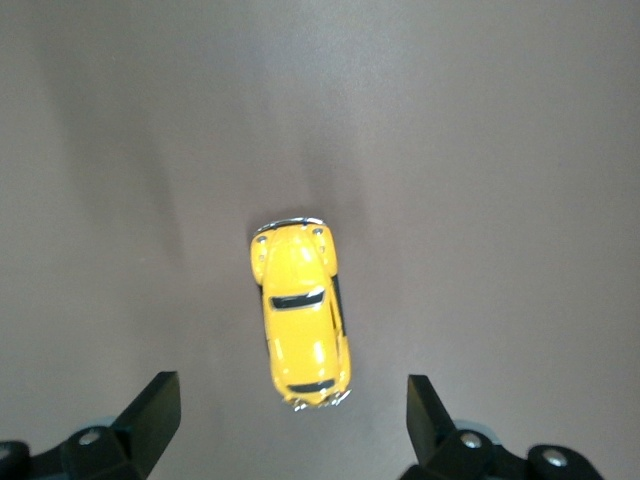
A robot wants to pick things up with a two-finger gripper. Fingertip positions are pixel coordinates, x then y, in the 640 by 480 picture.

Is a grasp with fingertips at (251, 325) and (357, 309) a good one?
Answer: Yes

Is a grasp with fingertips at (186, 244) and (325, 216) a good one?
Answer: No

